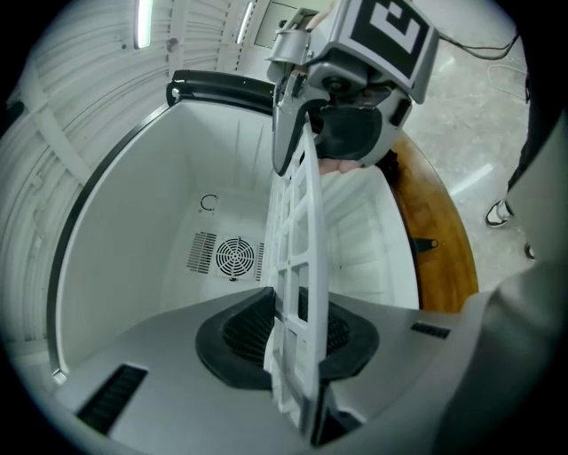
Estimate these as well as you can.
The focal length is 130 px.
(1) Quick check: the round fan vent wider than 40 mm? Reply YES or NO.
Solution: YES
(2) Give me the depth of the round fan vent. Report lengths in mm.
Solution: 288 mm
